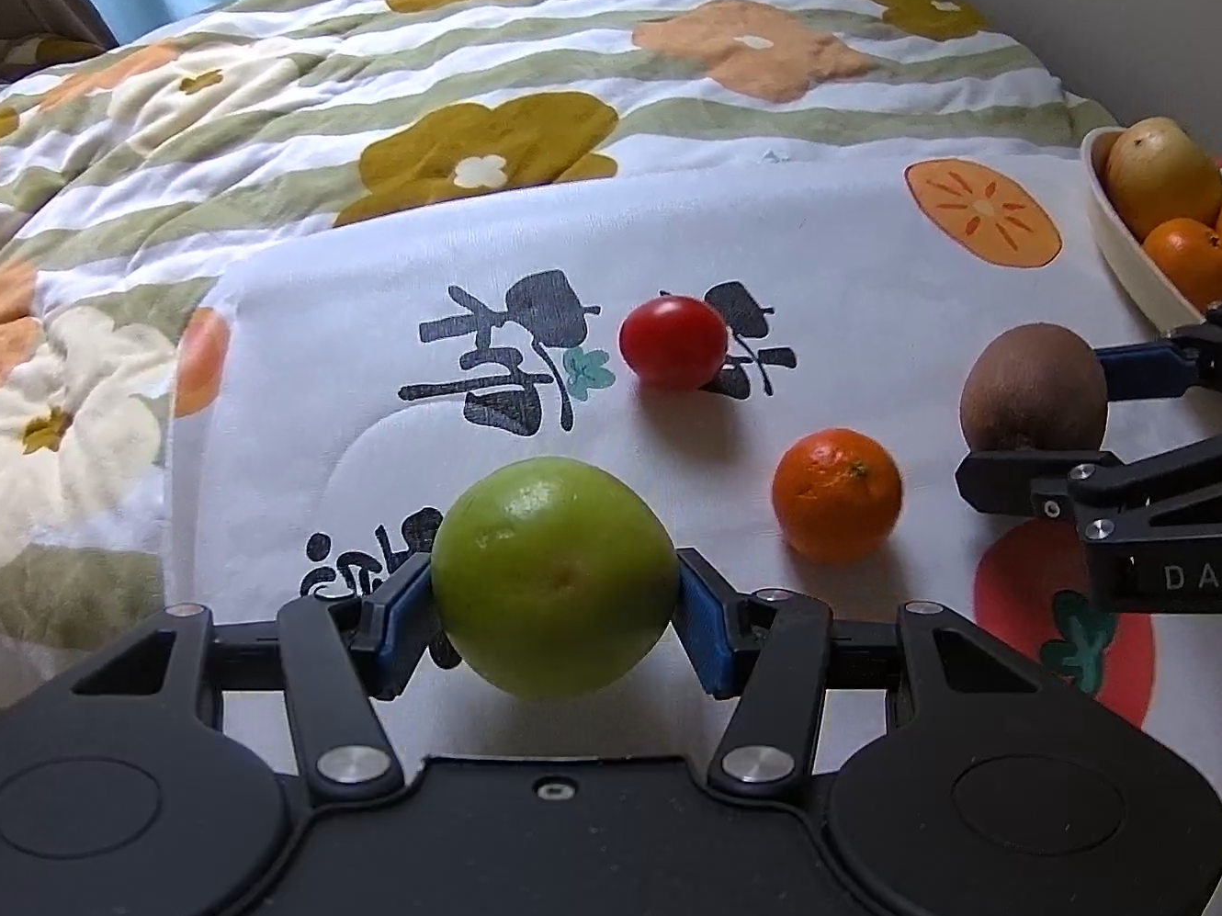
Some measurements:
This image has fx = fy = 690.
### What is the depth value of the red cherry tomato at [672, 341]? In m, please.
0.203

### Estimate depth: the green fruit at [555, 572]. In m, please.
0.118

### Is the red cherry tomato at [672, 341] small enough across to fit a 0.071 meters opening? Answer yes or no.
yes

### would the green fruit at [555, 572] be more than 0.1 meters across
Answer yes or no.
no

